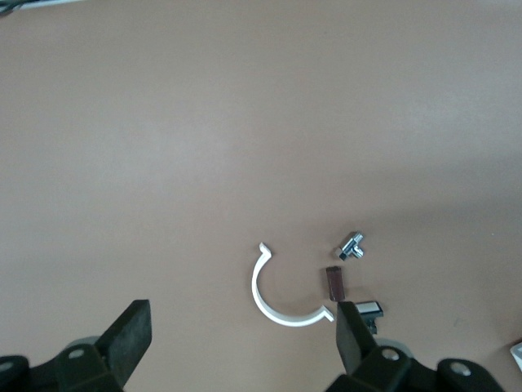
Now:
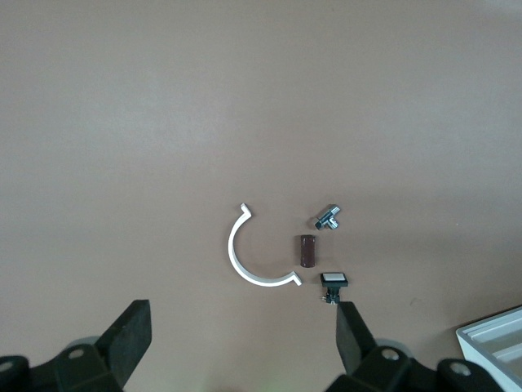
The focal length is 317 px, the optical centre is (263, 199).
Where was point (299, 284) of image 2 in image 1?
[332, 320]
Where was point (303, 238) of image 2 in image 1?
[328, 270]
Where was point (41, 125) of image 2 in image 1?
[50, 192]
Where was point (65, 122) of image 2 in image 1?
[73, 186]
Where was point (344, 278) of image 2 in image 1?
[378, 306]
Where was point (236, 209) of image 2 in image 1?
[255, 250]
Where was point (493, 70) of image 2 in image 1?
[506, 67]
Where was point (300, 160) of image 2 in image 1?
[314, 191]
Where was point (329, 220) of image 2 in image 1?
[353, 249]
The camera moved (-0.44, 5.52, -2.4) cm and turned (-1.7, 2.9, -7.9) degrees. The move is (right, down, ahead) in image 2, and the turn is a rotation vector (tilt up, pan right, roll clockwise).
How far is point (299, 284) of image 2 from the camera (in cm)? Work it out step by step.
Same point in image 1: (332, 320)
Lens distortion: small
Without the rotation = (332, 320) rotated by (1.7, -2.9, 7.9) degrees = (299, 315)
Parallax in y = 315 - 284 = 31 px
Pixels from centre = 315 - 199 = 116 px
Depth = (focal length × move down - pixels from centre × move ahead) / parallax = (317 × 5.52 - 116 × (-2.4)) / 31 = (1749.84 - (-278.4)) / 31 = 2028.24 / 31 = 65.4 cm
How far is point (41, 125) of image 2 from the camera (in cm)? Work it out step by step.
Same point in image 1: (50, 192)
Lens distortion: small
Without the rotation = (50, 192) rotated by (1.7, -2.9, 7.9) degrees = (29, 151)
Parallax in y = 151 - 125 = 26 px
Pixels from centre = 151 - 199 = -48 px
Depth = (focal length × move down - pixels from centre × move ahead) / parallax = (317 × 5.52 - (-48) × (-2.4)) / 26 = (1749.84 - 115.2) / 26 = 1634.64 / 26 = 62.9 cm
